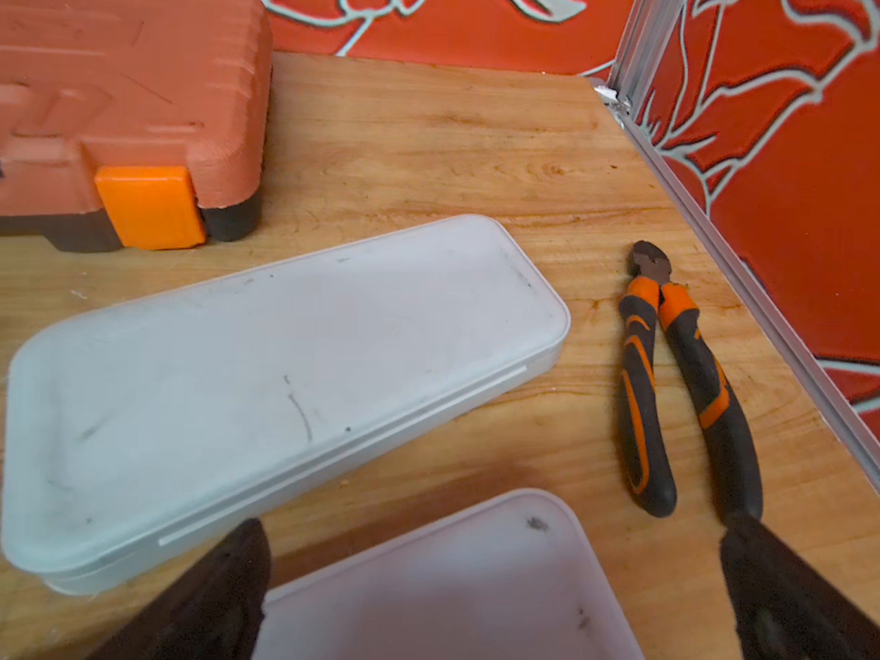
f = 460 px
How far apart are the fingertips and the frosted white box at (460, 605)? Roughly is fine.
2 in
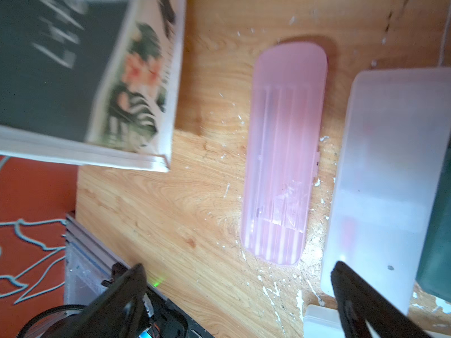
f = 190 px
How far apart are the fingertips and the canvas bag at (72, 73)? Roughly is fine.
7 in
